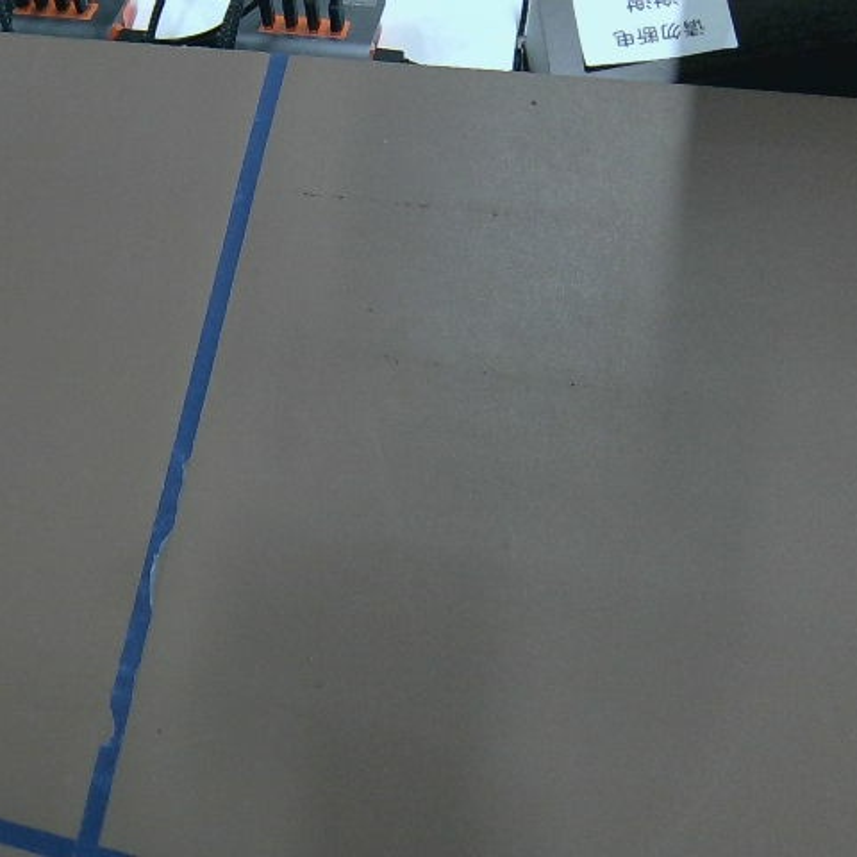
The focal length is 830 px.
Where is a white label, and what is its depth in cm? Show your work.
Pixel: (620, 31)
Edge pixels: (579, 33), (734, 33)
Size in the image = 734 - 579 = 155 px
Physical size: about 7.9 cm
Distance = focal length * physical size / size in the image = 830 * 7.9 / 155 = 42.3 cm
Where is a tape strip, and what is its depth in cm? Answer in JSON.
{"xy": [270, 90], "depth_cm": 43.7}
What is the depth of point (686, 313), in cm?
37.9
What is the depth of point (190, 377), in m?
0.406
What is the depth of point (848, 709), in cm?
33.3
